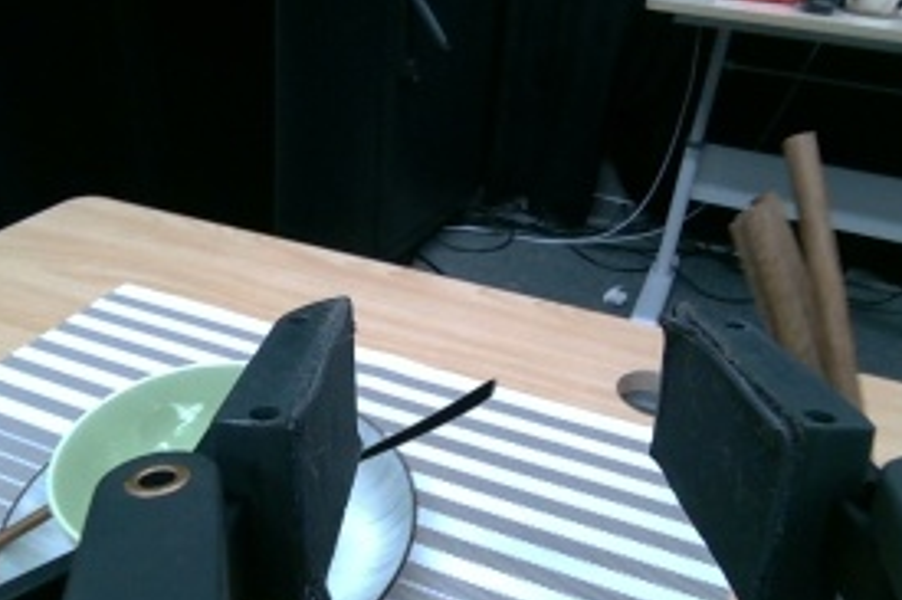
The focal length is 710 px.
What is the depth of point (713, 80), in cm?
161.8
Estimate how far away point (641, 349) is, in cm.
50.9
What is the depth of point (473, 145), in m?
2.070
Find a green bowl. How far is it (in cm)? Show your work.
Location: (149, 418)
Endpoints: (49, 501), (221, 365)
Size in pixels = √((221 − 49)² + (501 − 365)²) = 219 px
Actual size ≈ 9.7 cm
Depth = focal length × actual size ÷ size in pixels = 710 × 9.7 ÷ 219 = 31.4 cm
